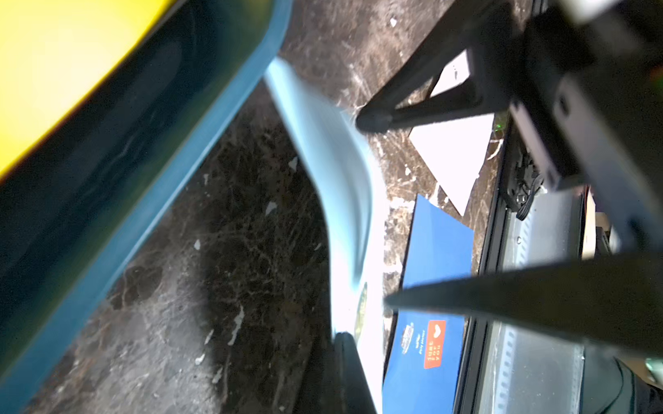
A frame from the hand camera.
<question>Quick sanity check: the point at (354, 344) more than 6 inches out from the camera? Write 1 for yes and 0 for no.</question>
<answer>0</answer>
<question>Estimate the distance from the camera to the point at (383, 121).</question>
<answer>The depth is 5.3 inches.</answer>
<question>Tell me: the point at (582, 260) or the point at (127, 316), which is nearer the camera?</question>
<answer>The point at (582, 260) is nearer the lens.</answer>
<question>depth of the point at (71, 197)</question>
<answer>Around 3.9 inches.</answer>
